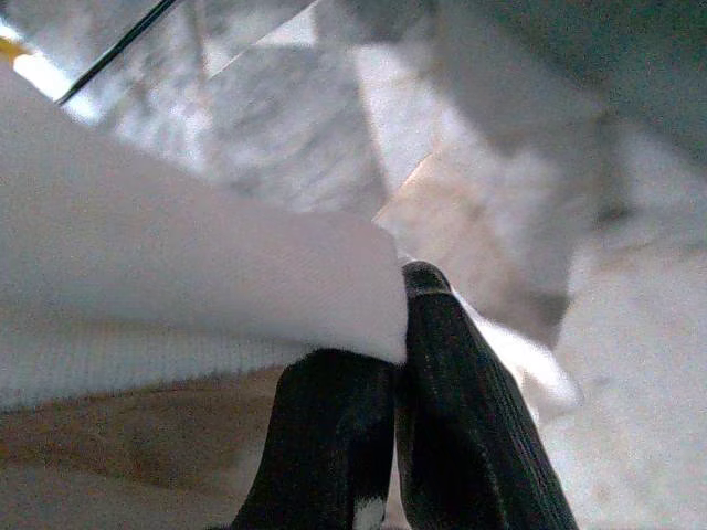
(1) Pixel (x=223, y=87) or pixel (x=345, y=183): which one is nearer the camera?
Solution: pixel (x=345, y=183)
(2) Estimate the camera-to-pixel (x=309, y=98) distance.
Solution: 80.9 centimeters
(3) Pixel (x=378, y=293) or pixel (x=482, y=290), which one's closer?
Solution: pixel (x=378, y=293)
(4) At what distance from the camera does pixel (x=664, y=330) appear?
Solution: 55.1 centimeters
